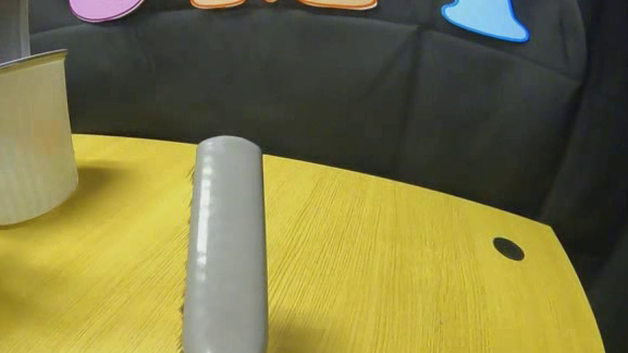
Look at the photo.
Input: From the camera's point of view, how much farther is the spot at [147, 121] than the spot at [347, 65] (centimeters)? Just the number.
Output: 10
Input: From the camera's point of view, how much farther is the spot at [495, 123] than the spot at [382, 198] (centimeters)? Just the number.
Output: 11
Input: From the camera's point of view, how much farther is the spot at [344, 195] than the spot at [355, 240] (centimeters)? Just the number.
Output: 11
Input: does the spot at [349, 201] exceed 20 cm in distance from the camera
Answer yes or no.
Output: Yes.
